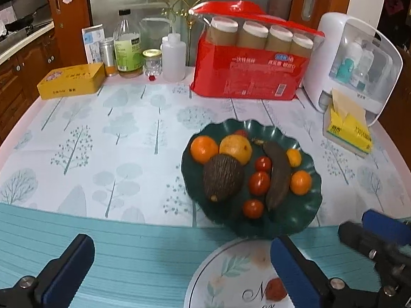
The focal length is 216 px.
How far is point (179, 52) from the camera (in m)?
0.47
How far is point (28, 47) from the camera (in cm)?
108.3
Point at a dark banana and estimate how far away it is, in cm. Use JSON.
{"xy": [280, 177], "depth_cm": 30.6}
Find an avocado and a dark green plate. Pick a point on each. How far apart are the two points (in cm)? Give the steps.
Avocado: at (222, 177), depth ≈ 28.3 cm
Dark green plate: at (255, 230), depth ≈ 27.7 cm
Gap in the image plane ≈ 8.6 cm
Depth gap = 28.3 − 27.7 = 0.6 cm
Straight-line distance = √(gap in the image plane² + depth gap²) = √(8.6² + 0.6²) = 8.6 cm
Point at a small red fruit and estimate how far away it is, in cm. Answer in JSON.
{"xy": [276, 289], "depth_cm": 21.7}
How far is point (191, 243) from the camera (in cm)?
28.1
